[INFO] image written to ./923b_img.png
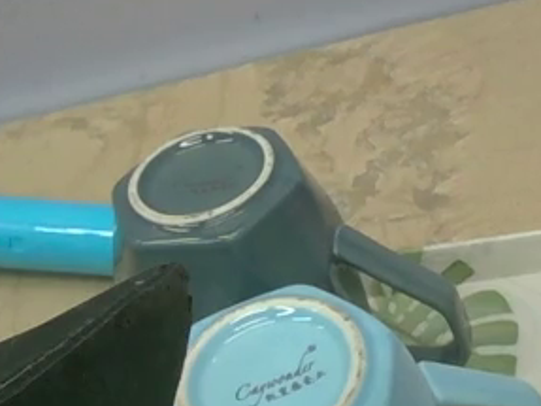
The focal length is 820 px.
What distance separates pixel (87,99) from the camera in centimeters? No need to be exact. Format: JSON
{"value_cm": 57}
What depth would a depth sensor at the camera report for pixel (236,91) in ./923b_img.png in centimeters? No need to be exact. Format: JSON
{"value_cm": 51}
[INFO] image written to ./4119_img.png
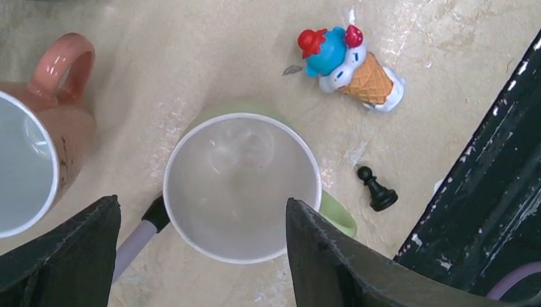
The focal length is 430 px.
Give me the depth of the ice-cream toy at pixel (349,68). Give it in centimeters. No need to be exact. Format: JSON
{"value_cm": 27}
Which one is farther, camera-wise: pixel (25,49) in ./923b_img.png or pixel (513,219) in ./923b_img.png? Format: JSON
{"value": "pixel (25,49) in ./923b_img.png"}
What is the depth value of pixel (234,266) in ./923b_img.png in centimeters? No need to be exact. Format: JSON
{"value_cm": 25}
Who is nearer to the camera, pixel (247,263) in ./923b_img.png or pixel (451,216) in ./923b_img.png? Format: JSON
{"value": "pixel (247,263) in ./923b_img.png"}
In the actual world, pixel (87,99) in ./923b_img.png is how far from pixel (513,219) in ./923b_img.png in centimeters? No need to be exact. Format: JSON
{"value_cm": 31}
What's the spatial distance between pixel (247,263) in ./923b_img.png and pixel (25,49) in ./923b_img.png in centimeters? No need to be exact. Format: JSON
{"value_cm": 35}
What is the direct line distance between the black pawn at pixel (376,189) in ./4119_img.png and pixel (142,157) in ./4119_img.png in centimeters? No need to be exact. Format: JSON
{"value_cm": 17}
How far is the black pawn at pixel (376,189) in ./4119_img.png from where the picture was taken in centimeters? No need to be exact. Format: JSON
{"value_cm": 32}
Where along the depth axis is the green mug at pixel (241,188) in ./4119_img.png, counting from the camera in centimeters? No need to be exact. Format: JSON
{"value_cm": 32}
